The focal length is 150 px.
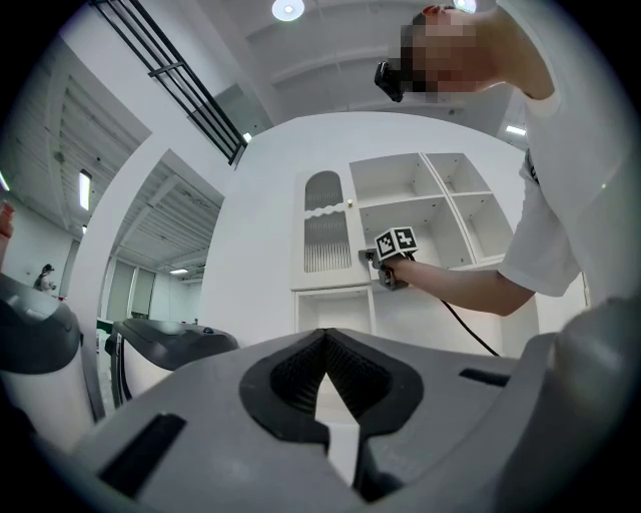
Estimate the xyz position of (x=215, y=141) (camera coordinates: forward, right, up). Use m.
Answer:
(1.489, -1.404, 1.508)

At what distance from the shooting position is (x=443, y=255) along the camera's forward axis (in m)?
0.619

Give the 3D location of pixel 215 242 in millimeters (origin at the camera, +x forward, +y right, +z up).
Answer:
(1242, -982, 110)

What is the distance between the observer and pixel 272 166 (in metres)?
1.408

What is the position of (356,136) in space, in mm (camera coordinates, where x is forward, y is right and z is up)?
(1239, 339, 1155)

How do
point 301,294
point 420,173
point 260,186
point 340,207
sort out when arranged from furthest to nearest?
point 260,186 → point 420,173 → point 340,207 → point 301,294

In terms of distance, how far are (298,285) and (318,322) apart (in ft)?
1.037

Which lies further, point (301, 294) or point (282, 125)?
point (282, 125)

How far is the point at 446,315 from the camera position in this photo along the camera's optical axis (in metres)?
0.586

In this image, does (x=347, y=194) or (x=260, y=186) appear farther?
(x=260, y=186)

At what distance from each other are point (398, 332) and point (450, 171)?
3.268ft

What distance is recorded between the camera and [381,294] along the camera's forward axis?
0.723m

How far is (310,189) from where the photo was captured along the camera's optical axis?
0.720m

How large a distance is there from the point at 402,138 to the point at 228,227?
1782mm

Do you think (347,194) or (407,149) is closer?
(347,194)

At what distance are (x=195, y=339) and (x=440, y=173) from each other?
149.9 cm

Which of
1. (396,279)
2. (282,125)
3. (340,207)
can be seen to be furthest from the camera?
(282,125)

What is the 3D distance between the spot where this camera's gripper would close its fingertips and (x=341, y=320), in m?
0.687

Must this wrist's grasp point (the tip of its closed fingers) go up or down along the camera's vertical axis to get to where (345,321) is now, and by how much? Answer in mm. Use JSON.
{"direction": "down", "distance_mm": 283}

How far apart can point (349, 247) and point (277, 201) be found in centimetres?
86.2

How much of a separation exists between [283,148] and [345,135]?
0.704 meters

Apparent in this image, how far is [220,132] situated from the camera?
1571 mm

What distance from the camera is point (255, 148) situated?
5.770ft

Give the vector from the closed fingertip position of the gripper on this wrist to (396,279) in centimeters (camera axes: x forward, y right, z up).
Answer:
(28.6, 20.1, -1.5)

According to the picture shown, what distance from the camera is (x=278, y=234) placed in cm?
102.8

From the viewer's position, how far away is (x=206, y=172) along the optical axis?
48.76 inches

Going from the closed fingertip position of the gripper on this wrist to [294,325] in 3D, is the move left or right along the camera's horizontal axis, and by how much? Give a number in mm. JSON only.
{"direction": "left", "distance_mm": 105}
